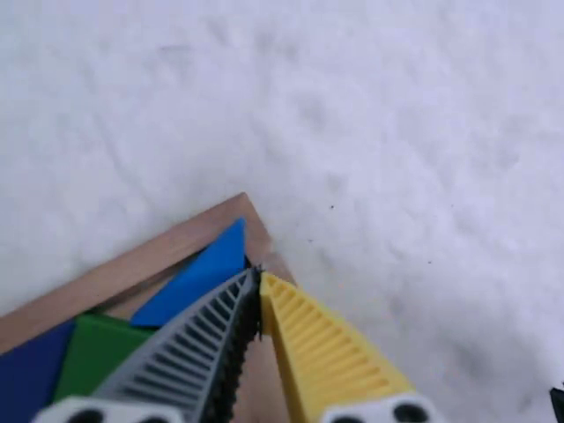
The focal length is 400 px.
Q1. What depth would a depth sensor at the camera report for the surface at [12, 216]?
A) 12.7 centimeters B) 6.7 centimeters
A1. A) 12.7 centimeters

Q2. Which is nearer in depth, the surface at [289, 201] or the surface at [297, 352]?
A) the surface at [289, 201] B) the surface at [297, 352]
A2. B) the surface at [297, 352]

Q3. What's the camera depth reading for the surface at [310, 126]?
A) 8.0 centimeters B) 14.1 centimeters C) 25.0 centimeters
A3. B) 14.1 centimeters

Q4. Which is closer: the surface at [262, 303], the surface at [489, 376]?
A) the surface at [489, 376] B) the surface at [262, 303]
A4. B) the surface at [262, 303]

Q5. The surface at [448, 159] is how far from the camera?
A) 14.7 centimeters B) 7.8 centimeters
A5. A) 14.7 centimeters

Q6. Taking depth into account, what's the distance between the surface at [448, 159] and the surface at [310, 126]?
A) 5.3 centimeters B) 2.7 centimeters
A6. A) 5.3 centimeters

